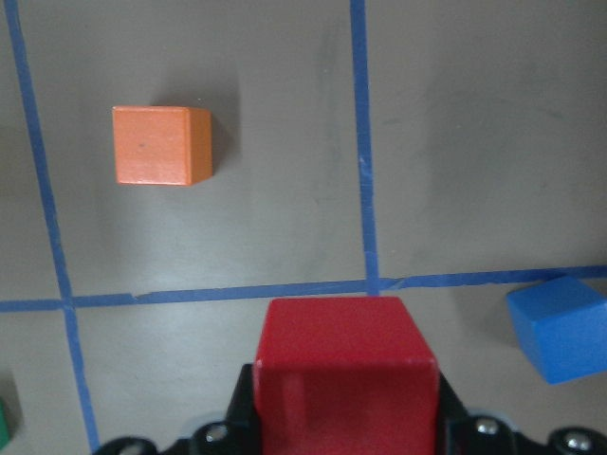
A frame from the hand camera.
Estimate the camera's range to pixel (318, 125).

31.3 centimetres

Estimate the camera's range to pixel (405, 94).

30.4 centimetres

Estimate the camera's range to pixel (200, 263).

34.2 centimetres

